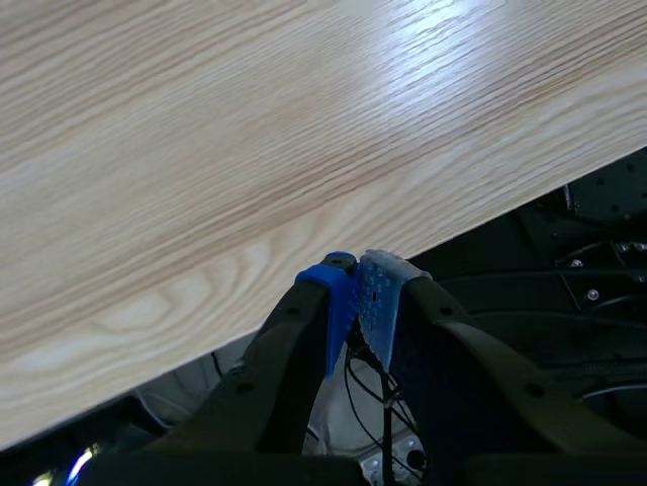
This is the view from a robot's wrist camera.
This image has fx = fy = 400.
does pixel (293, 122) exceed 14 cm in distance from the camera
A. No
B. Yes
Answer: B
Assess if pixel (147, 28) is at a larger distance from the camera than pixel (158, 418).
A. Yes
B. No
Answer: B
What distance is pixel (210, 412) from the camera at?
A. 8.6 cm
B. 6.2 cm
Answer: B
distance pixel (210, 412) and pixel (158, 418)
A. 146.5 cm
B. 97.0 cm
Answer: B
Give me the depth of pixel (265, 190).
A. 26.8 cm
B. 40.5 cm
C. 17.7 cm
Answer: C
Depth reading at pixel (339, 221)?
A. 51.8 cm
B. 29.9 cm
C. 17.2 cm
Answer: C
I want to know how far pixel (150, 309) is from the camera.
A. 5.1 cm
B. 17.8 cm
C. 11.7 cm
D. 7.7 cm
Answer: B
